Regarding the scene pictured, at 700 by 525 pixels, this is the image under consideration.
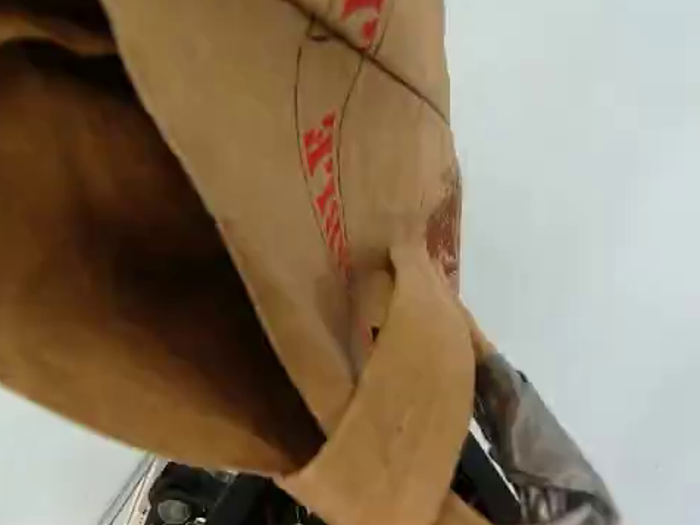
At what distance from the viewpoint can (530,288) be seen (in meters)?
0.644

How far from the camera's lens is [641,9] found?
21.21 inches

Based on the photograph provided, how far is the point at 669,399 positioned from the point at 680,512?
368 millimetres

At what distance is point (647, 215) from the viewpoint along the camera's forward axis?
615mm

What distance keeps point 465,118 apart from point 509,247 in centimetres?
23.6

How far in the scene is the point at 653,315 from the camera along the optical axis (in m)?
0.660

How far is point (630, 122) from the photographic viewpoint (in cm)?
57.8

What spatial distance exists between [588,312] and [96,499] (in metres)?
0.980

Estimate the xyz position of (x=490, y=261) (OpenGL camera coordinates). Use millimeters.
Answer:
(257, 2, -630)

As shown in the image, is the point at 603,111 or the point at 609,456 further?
the point at 609,456

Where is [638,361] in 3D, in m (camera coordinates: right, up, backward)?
(0.603, -0.205, -0.683)

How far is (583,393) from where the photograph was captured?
2.293ft

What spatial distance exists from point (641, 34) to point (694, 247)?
0.397 meters

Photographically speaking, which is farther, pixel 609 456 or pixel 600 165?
pixel 609 456

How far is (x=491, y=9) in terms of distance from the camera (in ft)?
1.767

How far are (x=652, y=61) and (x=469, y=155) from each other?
33.0cm

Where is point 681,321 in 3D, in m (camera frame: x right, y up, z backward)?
(0.675, -0.119, -0.664)

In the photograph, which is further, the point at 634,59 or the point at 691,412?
the point at 691,412

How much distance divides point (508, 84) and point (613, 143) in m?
0.215

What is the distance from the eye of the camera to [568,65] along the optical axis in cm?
55.7

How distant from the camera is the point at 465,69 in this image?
0.558 metres
